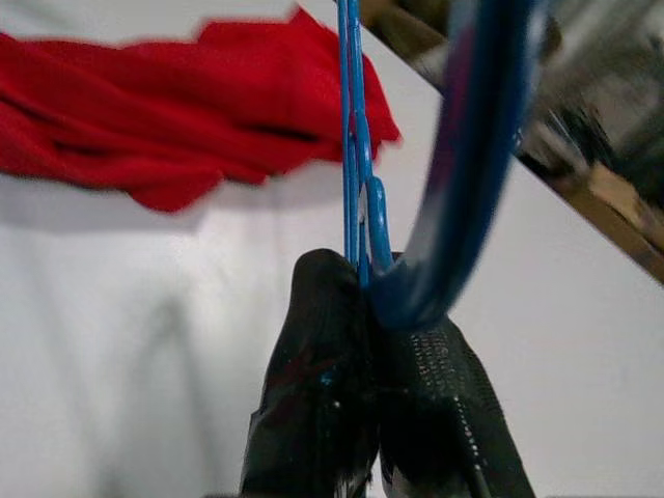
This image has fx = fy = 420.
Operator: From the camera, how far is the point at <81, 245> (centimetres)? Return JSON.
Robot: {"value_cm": 22.7}
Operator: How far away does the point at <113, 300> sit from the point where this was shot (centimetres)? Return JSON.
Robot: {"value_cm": 21.7}
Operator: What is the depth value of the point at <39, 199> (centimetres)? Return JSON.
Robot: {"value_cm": 23.2}
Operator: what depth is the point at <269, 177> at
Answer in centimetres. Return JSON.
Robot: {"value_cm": 32.6}
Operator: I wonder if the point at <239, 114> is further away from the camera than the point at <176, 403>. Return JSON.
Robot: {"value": true}
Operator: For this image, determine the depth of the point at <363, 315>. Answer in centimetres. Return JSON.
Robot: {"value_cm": 7.1}
